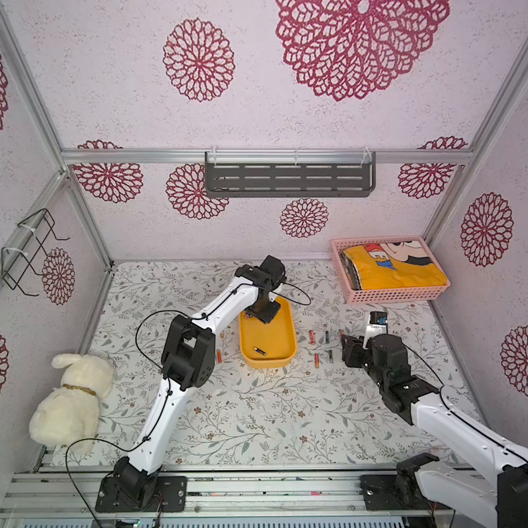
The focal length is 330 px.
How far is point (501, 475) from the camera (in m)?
0.430
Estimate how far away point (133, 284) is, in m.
1.178
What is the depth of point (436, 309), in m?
1.164
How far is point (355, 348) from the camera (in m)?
0.773
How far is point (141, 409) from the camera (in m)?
0.887
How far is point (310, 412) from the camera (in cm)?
88.2
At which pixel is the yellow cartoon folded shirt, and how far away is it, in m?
(392, 265), 1.132 m
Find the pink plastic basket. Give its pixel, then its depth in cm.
(371, 269), 109.1 cm
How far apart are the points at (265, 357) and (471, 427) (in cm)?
55.3
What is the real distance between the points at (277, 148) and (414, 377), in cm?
70.1
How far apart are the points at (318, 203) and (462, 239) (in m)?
0.467
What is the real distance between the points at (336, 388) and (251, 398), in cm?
24.4
